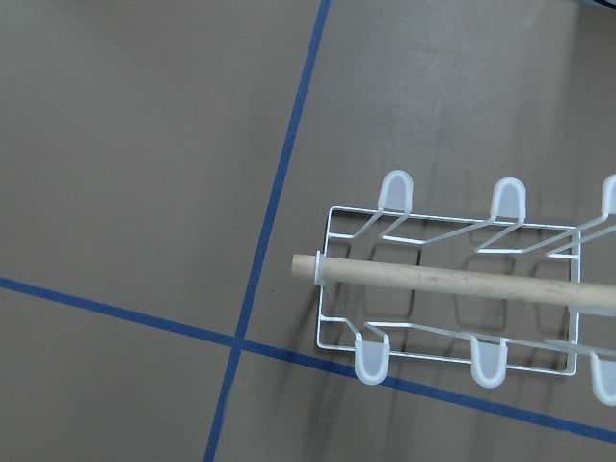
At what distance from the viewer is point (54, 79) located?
0.476 meters

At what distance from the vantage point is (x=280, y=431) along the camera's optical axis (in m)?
0.413

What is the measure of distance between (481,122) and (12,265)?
19.40 inches

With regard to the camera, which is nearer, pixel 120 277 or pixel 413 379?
pixel 413 379

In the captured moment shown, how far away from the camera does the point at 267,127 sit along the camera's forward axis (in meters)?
0.450

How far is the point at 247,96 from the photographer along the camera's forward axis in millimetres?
455

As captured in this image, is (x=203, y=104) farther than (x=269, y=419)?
Yes

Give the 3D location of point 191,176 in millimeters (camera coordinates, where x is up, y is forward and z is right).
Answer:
(56, 451, -118)

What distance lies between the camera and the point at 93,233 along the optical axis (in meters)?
0.453

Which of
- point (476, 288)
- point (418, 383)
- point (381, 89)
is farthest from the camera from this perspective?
point (381, 89)

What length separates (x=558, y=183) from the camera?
419 mm

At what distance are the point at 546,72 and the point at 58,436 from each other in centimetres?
58.8

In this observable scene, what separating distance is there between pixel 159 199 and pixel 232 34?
0.616 ft

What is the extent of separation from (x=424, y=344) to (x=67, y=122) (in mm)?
426

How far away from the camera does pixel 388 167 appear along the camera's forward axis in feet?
1.425

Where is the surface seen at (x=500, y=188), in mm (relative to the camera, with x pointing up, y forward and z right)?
(26, 272, 118)

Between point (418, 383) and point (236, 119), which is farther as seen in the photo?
point (236, 119)

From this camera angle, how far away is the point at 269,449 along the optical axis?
41.2 cm

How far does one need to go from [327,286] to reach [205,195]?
152 millimetres

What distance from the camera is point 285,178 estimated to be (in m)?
0.442

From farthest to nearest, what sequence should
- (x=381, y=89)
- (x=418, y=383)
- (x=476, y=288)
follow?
(x=381, y=89) → (x=418, y=383) → (x=476, y=288)

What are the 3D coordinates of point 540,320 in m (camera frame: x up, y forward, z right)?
(-0.082, 0.406, 0.212)

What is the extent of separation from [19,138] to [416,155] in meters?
0.414
